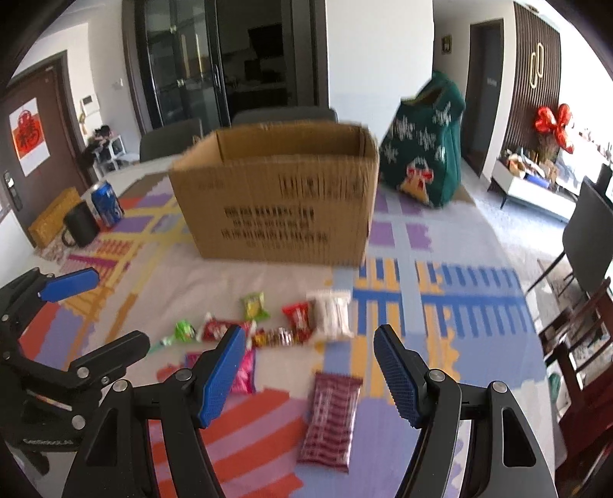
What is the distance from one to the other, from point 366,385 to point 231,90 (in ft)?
12.57

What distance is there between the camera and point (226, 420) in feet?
0.59

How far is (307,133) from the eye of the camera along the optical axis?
307mm

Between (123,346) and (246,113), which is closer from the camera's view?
(123,346)

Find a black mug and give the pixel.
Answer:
(80, 229)

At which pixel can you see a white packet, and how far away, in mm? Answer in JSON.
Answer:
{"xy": [331, 313], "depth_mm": 231}

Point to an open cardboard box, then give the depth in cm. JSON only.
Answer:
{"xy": [276, 199], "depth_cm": 23.7}

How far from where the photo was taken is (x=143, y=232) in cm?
39.6

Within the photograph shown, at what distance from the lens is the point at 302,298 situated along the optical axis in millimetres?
278

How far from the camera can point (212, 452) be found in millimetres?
155

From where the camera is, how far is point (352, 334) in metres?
0.23

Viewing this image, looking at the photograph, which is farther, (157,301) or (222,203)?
(157,301)

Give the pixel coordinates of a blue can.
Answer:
(107,202)

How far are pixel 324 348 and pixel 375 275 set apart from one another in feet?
0.39

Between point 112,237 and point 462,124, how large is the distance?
381.3 centimetres

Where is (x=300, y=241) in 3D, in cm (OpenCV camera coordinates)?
(-1.2, -2.7, 27.8)

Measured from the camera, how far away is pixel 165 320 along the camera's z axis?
258 mm

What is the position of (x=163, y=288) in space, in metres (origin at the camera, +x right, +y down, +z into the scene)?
(-0.212, 0.035, 0.295)

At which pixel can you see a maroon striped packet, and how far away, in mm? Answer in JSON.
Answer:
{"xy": [333, 415], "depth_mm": 179}

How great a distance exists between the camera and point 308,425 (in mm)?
179

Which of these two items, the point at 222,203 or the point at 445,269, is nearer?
the point at 222,203

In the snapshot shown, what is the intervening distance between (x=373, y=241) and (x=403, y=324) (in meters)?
0.14
